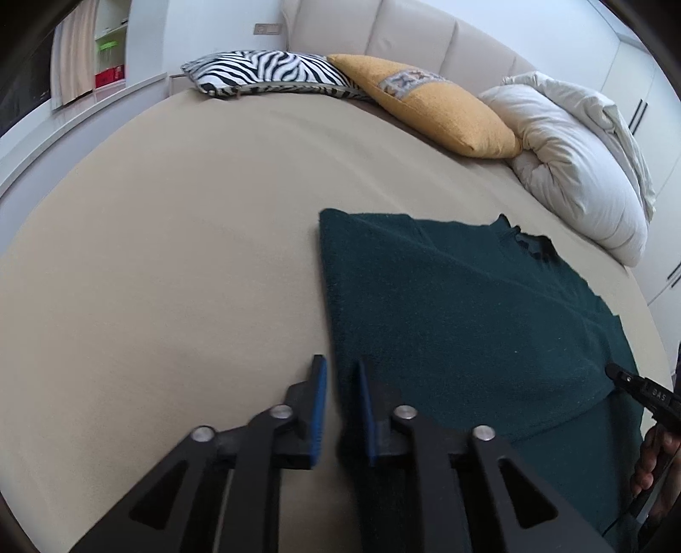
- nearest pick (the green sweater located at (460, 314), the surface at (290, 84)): The green sweater located at (460, 314).
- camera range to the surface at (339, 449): 4 inches.
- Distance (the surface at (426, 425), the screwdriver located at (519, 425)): Not in view.
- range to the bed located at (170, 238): 6 inches.
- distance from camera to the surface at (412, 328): 5 inches.
